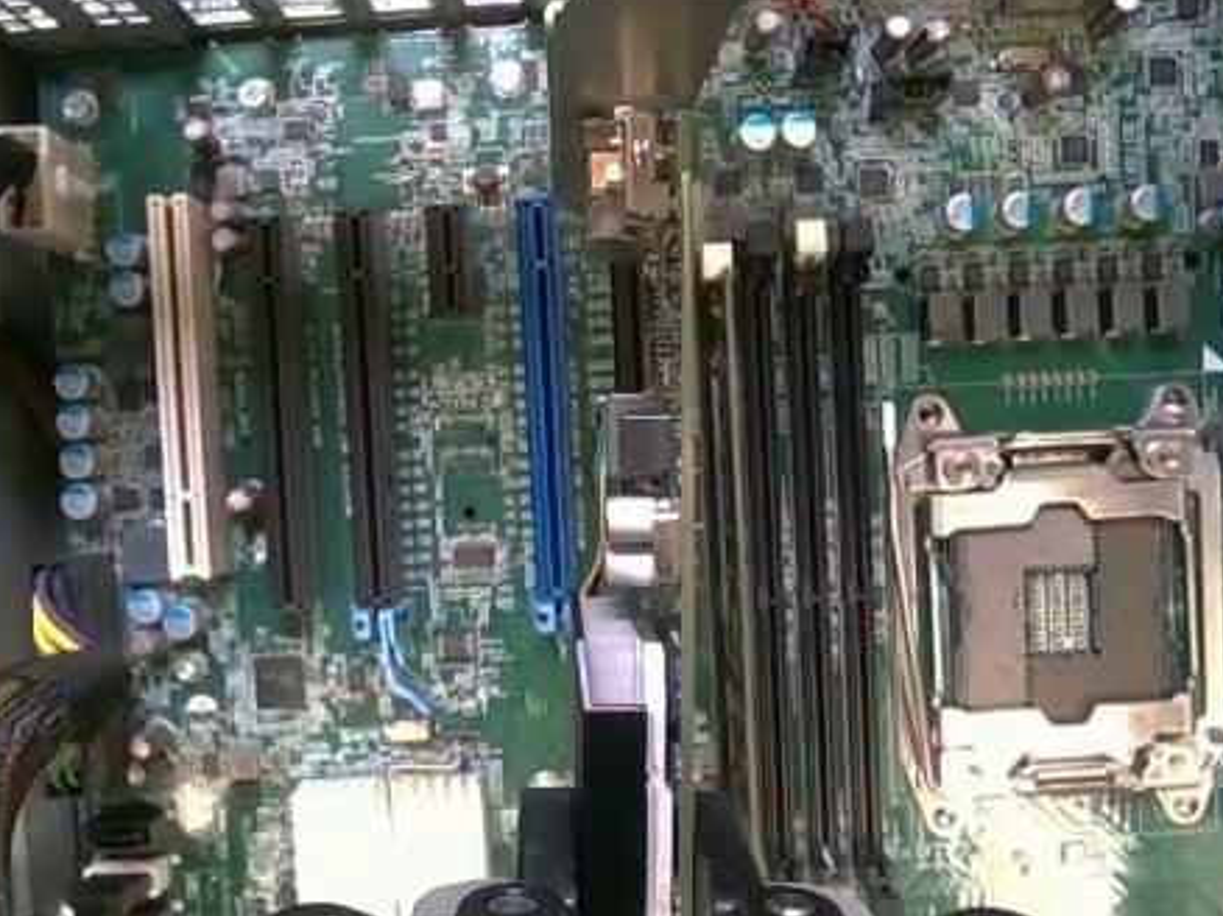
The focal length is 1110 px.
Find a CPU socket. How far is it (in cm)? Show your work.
Location: (1059, 565)
Edges: (1054, 435), (1067, 792)
Span in the image = sqrt((1067 - 1054)**2 + (792 - 435)**2) = 357 px
Real span ~ 8.2 cm
Depth = focal length * real span / span in the image = 1110 * 8.2 / 357 = 25.5 cm
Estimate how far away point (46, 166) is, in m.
0.231
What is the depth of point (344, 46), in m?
0.252
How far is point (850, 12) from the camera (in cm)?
24.7
